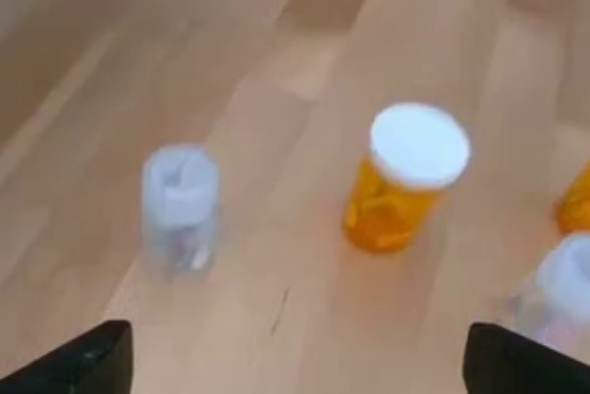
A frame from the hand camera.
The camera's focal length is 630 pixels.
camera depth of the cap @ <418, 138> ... 28.3 cm.
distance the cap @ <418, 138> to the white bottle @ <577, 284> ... 9.1 cm.
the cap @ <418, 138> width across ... 4.5 cm.
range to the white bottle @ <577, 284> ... 26.1 cm.
